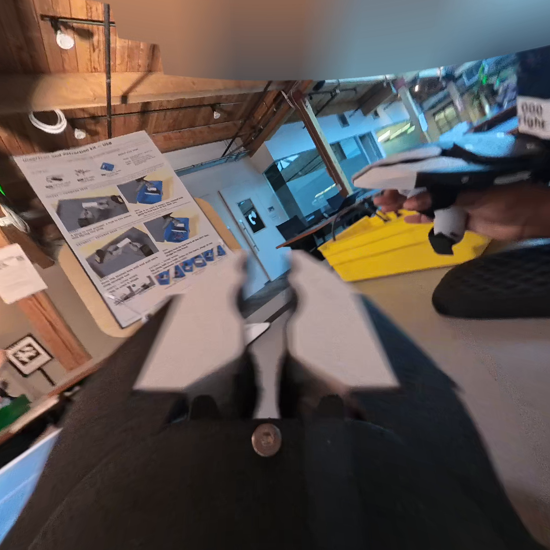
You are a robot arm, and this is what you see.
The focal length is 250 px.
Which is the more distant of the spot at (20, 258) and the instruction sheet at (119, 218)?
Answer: spot at (20, 258)
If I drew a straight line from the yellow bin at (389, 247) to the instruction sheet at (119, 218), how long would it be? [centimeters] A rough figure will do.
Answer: 56
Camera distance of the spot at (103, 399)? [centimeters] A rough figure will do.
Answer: 6
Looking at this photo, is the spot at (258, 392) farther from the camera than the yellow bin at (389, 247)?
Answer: No
